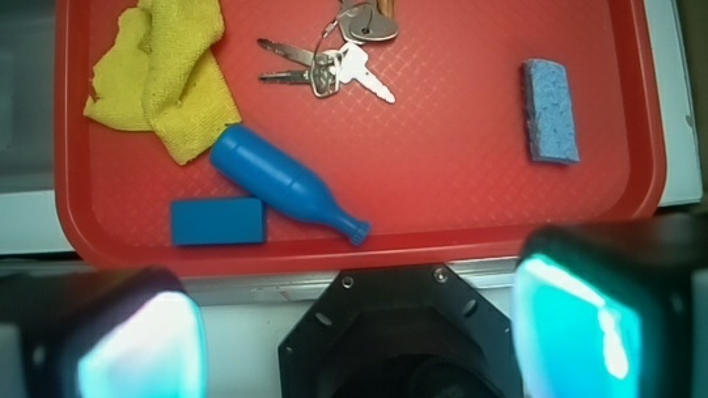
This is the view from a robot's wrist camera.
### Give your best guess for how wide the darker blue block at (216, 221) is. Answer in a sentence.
I'd say 32 mm.

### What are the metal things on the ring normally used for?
Opening and closing locks

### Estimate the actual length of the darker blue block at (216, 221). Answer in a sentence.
It comes to about 65 mm.

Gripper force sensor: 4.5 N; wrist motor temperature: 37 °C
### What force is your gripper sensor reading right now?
My gripper force sensor is reading 4.5 N.

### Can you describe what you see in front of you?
I see a red tray with a yellow cloth, a bunch of keys, a blue bottle-shaped object, a blue block and a lighter blue sponge on it. The tray rests on a pale surface, and parts of my gripper, with glowing blue-green pads, show at the bottom of the view.

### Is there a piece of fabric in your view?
Yes, there is a piece of fabric in view.

